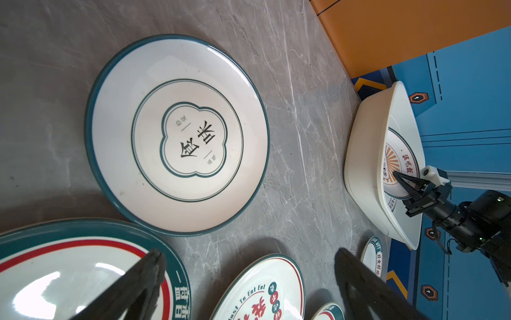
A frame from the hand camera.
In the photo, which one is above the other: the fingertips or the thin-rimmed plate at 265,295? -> the fingertips
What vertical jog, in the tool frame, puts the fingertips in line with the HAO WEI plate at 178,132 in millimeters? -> up: 20 millimetres
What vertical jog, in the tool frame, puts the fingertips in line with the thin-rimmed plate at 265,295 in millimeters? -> down: 218 millimetres
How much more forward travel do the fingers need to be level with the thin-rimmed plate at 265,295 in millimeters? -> approximately 99 millimetres
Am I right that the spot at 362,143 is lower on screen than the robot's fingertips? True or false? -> false
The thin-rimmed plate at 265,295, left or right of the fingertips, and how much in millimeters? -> right: 27 millimetres
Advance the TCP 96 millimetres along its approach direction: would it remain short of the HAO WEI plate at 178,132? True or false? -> true
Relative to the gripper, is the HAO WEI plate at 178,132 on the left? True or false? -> true
